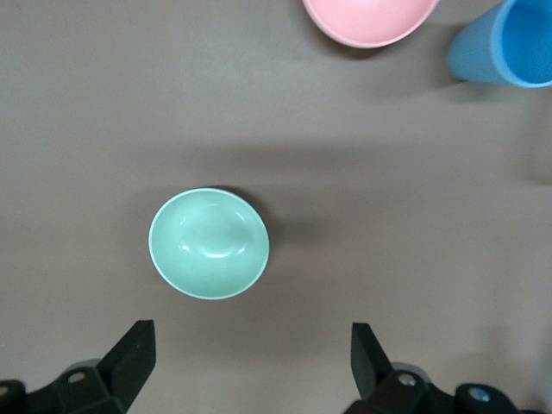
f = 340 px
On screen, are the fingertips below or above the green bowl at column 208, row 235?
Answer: Below.
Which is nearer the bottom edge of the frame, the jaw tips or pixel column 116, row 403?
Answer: Pixel column 116, row 403.
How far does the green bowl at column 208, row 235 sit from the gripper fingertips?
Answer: ~26.8 cm.
